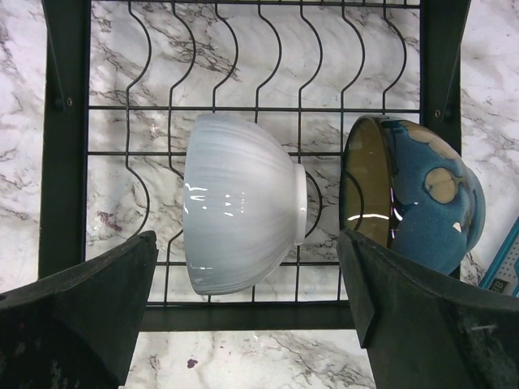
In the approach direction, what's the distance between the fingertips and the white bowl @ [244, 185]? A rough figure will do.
Around 3 centimetres
